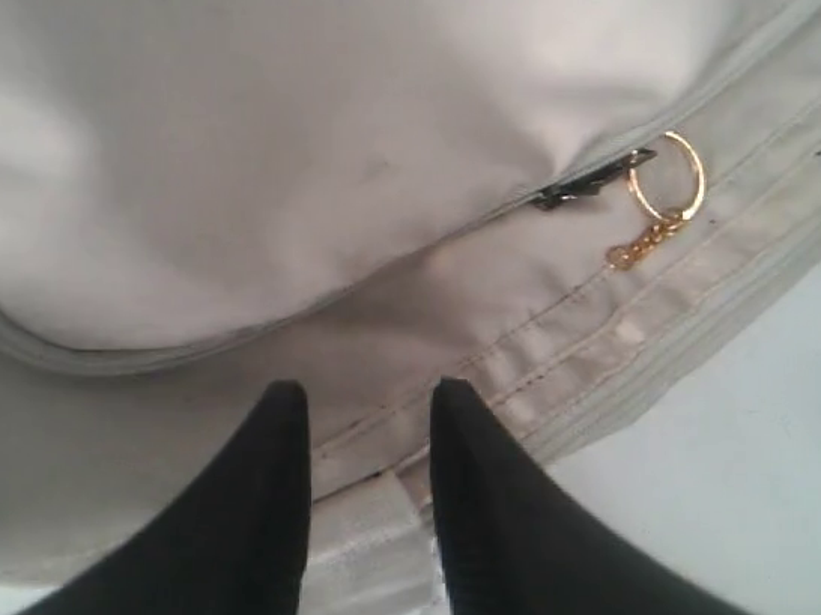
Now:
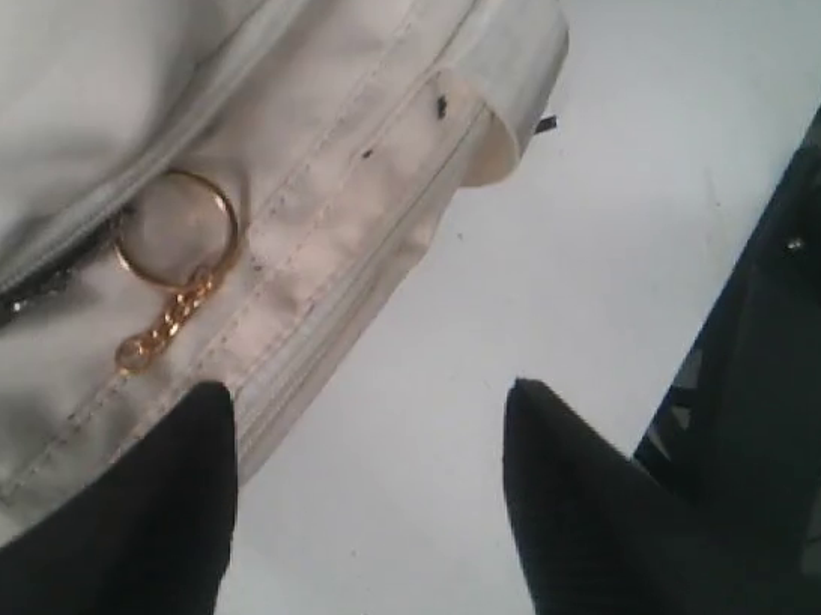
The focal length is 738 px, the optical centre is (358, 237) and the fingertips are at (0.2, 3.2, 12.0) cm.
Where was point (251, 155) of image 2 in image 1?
[715, 137]
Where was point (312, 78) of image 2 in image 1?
[771, 89]
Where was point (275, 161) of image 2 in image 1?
[735, 145]
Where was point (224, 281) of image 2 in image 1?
[689, 224]
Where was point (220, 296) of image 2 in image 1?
[685, 234]
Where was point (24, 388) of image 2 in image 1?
[551, 260]
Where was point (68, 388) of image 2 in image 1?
[576, 269]
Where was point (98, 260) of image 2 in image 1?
[615, 182]
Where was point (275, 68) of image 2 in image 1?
[752, 73]
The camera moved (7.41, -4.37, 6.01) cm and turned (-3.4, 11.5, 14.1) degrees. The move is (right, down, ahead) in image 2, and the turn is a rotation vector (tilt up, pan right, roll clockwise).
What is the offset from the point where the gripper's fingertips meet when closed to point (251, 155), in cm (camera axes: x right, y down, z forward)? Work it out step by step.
Same point in image 1: (715, 137)
Lens distortion: small
Without the rotation = (715, 137) rotated by (3.4, -11.5, -14.1) degrees = (513, 38)
Parallax in x = 513 - 251 = 262 px
Pixels from centre = 513 - 358 = 155 px
Depth = (focal length · move right - pixels from centre · move ahead) / parallax = (738 · 7.41 - 155 · 6.01) / 262 = (5468.58 - 931.55) / 262 = 4537.03 / 262 = 17.3 cm
Right of the camera = (x - centre x) · depth / focal length = (251 - 358) · 17.3 / 738 = -2.5 cm
Down from the camera = (y - centre y) · depth / focal length = (155 - 237) · 17.3 / 738 = -1.9 cm
Offset = (right, down, depth) - fingertips = (-2.5, -1.9, 17.3) - (0.2, 3.2, 12.0) = (-2.7, -5.1, 5.3) cm
Between the fingers? no
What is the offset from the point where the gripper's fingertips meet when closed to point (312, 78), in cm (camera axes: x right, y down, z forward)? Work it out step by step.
Same point in image 1: (771, 89)
Lens distortion: small
Without the rotation = (771, 89) rotated by (3.4, -11.5, -14.1) degrees = (551, -16)
Parallax in x = 551 - 312 = 239 px
Pixels from centre = 551 - 358 = 193 px
Depth = (focal length · move right - pixels from centre · move ahead) / parallax = (738 · 7.41 - 193 · 6.01) / 239 = (5468.58 - 1159.93) / 239 = 4308.65 / 239 = 18.0 cm
Right of the camera = (x - centre x) · depth / focal length = (312 - 358) · 18.0 / 738 = -1.1 cm
Down from the camera = (y - centre y) · depth / focal length = (78 - 237) · 18.0 / 738 = -3.9 cm
Offset = (right, down, depth) - fingertips = (-1.1, -3.9, 18.0) - (0.2, 3.2, 12.0) = (-1.3, -7.1, 6.0) cm
Between the fingers? no
